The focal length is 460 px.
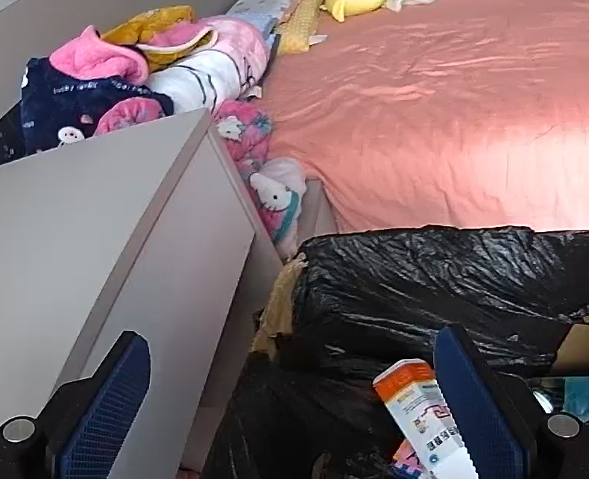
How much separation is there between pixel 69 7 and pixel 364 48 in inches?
29.92

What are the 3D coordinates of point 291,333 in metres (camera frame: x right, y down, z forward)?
(-0.002, 0.082, 0.391)

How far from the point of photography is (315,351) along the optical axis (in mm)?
421

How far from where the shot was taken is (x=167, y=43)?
86.7cm

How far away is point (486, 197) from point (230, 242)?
525mm

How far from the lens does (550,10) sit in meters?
1.016

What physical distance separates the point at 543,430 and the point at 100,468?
0.088m

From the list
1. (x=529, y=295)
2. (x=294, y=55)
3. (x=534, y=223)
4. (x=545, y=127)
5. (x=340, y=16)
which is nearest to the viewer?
(x=529, y=295)

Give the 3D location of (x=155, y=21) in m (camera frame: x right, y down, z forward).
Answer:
(-0.317, -0.493, 0.923)

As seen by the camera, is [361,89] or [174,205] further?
[361,89]

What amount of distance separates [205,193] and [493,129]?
566 mm

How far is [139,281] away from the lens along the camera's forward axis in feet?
1.156

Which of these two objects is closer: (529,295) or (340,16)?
(529,295)

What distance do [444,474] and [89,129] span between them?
0.684 m

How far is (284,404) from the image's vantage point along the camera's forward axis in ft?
1.186

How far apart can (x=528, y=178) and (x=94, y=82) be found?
77.2 centimetres

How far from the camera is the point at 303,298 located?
0.403m

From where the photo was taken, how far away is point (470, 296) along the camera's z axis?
36.2 cm

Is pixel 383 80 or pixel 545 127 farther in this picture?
pixel 383 80

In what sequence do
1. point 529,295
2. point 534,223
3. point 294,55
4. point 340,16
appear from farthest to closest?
point 340,16
point 294,55
point 534,223
point 529,295

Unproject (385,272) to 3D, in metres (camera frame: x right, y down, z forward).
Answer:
(0.077, 0.029, 0.385)

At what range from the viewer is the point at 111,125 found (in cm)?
60.6

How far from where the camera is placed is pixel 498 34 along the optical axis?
39.51 inches
